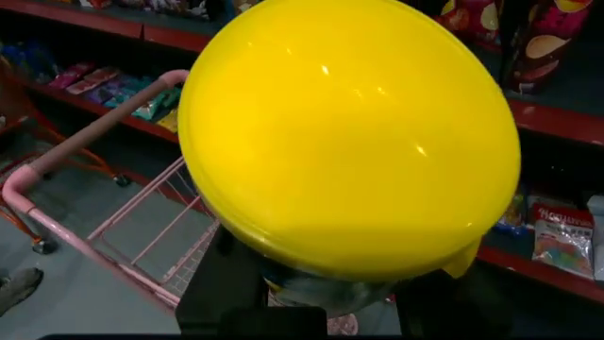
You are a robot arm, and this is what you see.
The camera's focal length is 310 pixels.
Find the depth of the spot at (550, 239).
0.746m.
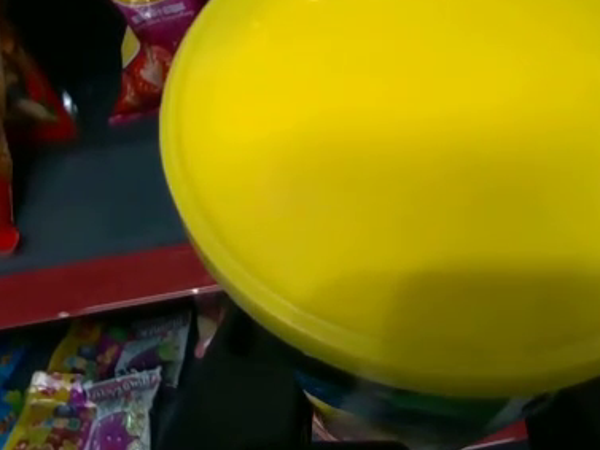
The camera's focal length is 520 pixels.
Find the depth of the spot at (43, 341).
0.874m.
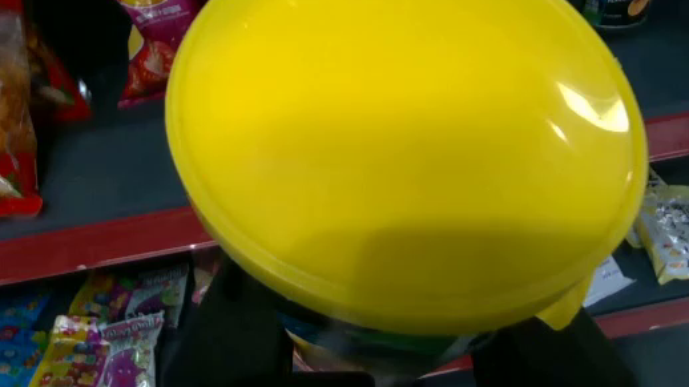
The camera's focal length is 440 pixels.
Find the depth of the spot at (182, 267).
0.811m.
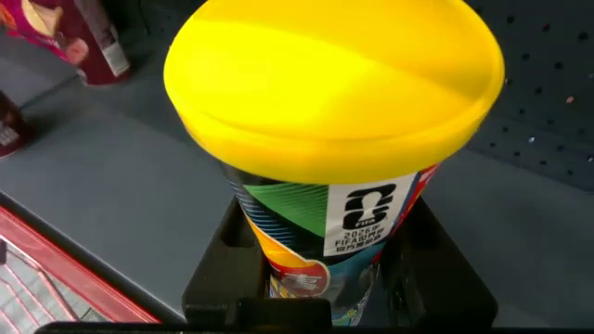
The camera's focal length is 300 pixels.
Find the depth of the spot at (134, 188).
0.284m.
